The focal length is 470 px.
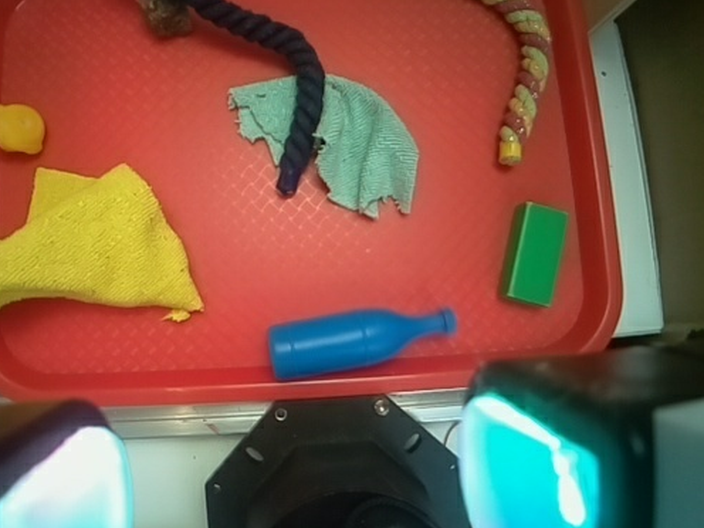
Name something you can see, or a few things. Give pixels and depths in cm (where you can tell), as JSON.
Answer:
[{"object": "red plastic tray", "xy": [81, 75], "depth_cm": 30.5}, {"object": "pale teal woven cloth", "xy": [365, 136], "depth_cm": 32.1}, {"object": "dark navy rope", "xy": [251, 23]}, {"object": "small solid green rectangular block", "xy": [535, 253], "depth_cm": 32.3}, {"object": "small yellow rubber duck", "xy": [16, 129], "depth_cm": 28.0}, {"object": "crumpled yellow cloth", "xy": [81, 251], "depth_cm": 27.0}]

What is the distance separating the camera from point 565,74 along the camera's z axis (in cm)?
34.1

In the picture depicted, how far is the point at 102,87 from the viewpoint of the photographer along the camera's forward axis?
306mm

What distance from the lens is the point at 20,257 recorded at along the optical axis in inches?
10.15

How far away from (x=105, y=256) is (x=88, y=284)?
0.067 ft

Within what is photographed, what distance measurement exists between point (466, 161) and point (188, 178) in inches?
7.59

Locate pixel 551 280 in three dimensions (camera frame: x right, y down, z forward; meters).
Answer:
(0.133, 0.011, 0.324)

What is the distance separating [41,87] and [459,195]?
30.3cm

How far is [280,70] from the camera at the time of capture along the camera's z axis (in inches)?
12.75

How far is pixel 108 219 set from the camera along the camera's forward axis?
278mm

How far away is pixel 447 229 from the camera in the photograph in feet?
1.08

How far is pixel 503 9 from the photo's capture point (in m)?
0.34

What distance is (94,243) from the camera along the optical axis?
0.27 m

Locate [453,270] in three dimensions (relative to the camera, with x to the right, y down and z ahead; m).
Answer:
(0.069, 0.004, 0.328)

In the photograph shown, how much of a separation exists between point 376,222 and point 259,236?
81 mm
